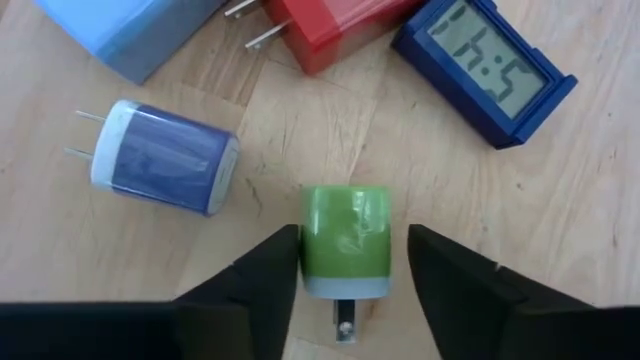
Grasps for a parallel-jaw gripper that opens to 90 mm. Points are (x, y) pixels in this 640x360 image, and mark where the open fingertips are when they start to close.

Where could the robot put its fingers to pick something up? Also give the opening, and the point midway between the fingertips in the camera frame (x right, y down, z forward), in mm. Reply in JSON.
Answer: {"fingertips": [[166, 231], [208, 96]], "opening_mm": 50, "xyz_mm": [-48, -6, 115]}

